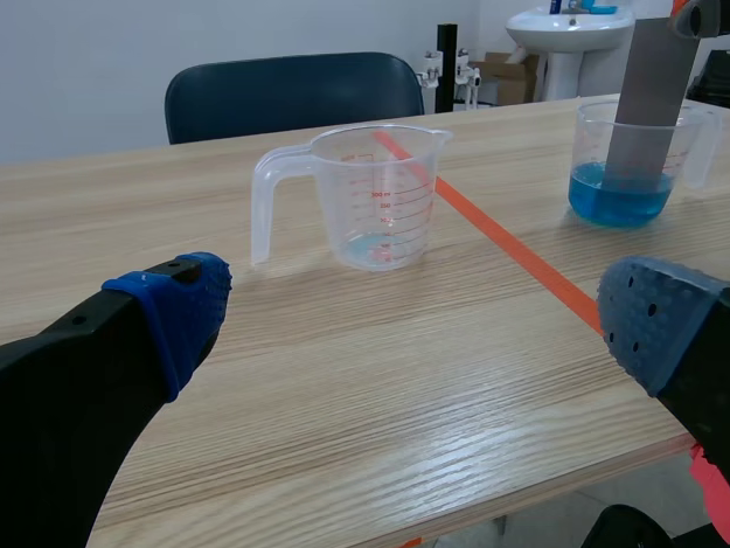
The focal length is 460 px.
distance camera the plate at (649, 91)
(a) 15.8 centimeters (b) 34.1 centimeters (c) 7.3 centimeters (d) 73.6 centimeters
b
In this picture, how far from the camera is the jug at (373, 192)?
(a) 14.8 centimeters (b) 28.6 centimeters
b
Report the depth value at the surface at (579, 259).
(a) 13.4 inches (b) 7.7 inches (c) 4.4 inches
a
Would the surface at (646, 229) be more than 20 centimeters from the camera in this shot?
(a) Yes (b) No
a
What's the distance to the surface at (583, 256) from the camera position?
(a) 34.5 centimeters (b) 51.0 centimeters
a
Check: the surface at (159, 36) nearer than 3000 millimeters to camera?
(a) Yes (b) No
a
